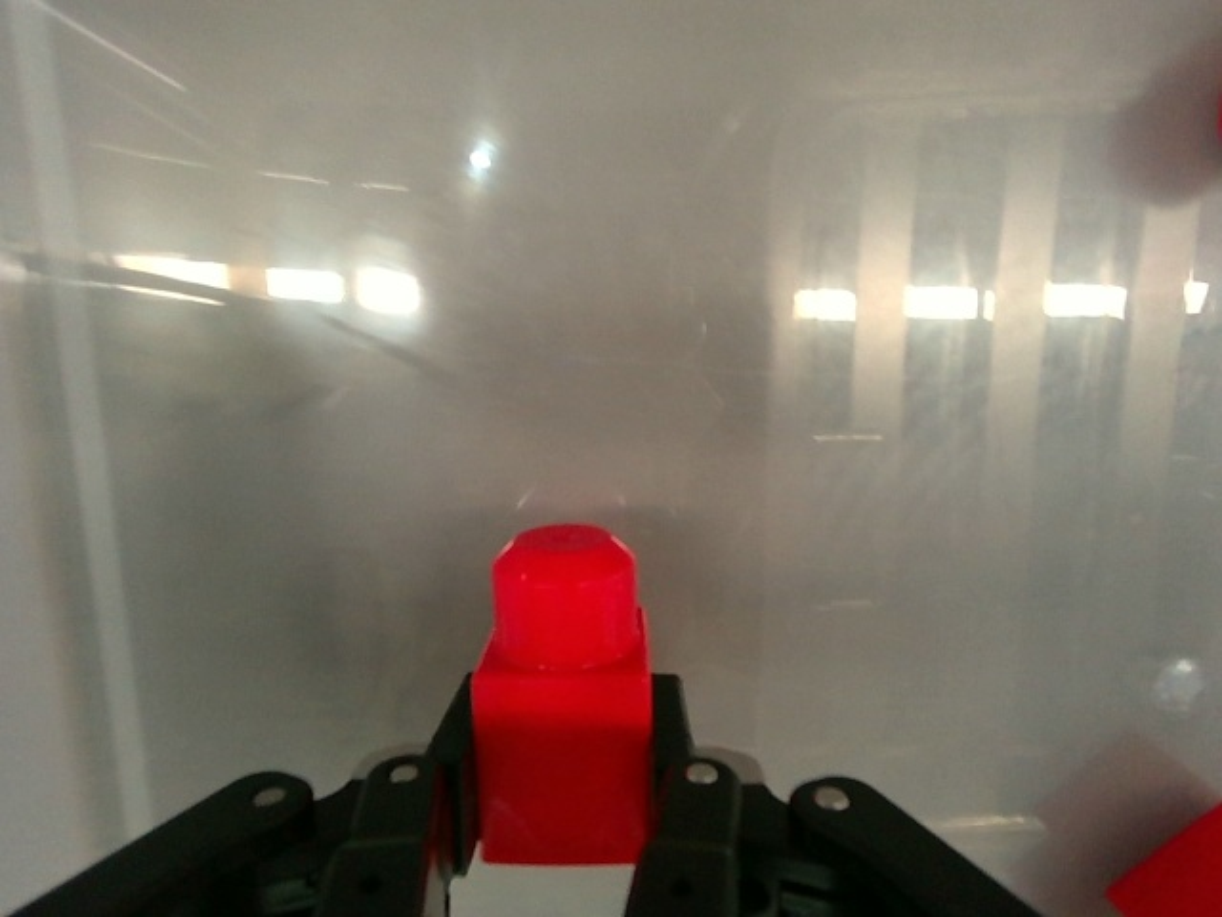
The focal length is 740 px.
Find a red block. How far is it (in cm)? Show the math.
Pixel: (562, 696)
Edges: (562, 526), (562, 864)
Apparent size = 864 - 526 = 338 px
Real size: about 6.0 cm
Depth = focal length * real size / apparent size = 740 * 6.0 / 338 = 13.1 cm
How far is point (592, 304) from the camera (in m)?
0.16
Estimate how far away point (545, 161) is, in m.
0.15
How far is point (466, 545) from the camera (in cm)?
16.7
